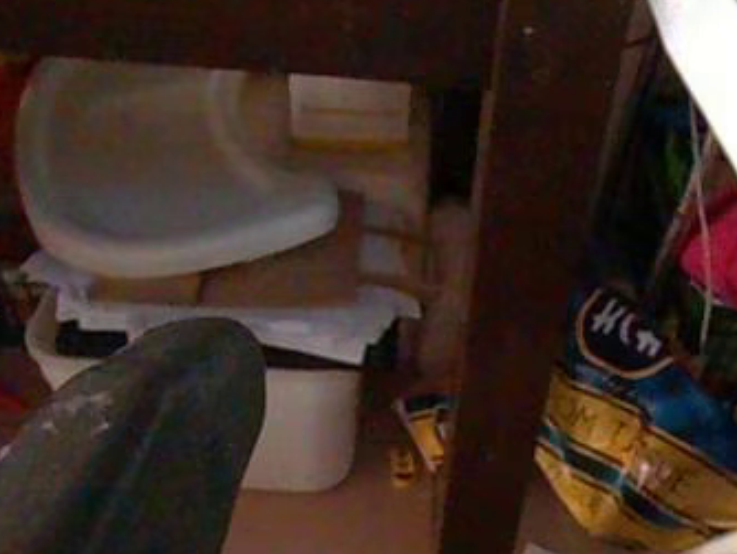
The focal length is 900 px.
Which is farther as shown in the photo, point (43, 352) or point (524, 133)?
point (43, 352)

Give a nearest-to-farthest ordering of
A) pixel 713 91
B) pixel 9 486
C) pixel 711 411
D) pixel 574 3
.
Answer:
pixel 9 486 → pixel 713 91 → pixel 574 3 → pixel 711 411

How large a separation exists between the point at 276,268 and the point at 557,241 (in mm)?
433

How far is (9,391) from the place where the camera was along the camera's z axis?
106.6cm

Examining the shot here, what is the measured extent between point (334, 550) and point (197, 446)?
0.876m

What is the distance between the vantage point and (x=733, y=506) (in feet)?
2.554

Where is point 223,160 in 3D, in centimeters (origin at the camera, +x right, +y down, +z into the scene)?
(-14.4, -11.7, 94.5)

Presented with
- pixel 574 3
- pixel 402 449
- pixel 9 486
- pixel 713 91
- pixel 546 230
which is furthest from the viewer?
pixel 402 449

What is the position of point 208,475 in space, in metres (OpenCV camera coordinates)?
(-0.015, 0.019, 0.086)

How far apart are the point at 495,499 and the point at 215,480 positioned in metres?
0.647

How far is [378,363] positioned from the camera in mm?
980

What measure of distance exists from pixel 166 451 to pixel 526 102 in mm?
424

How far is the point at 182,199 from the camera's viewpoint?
912mm

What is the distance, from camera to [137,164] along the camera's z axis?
93.6cm

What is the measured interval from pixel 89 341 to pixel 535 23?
0.626 meters

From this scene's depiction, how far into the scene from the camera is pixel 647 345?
86.7 centimetres

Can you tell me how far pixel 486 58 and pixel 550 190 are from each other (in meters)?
0.084

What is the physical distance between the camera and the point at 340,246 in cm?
93.5

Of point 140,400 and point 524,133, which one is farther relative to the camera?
point 524,133

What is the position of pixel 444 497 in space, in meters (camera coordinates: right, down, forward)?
(0.062, 0.179, 0.720)

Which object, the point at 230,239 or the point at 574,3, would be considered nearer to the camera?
the point at 574,3

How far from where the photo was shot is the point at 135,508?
70mm

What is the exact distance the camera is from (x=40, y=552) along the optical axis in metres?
0.063
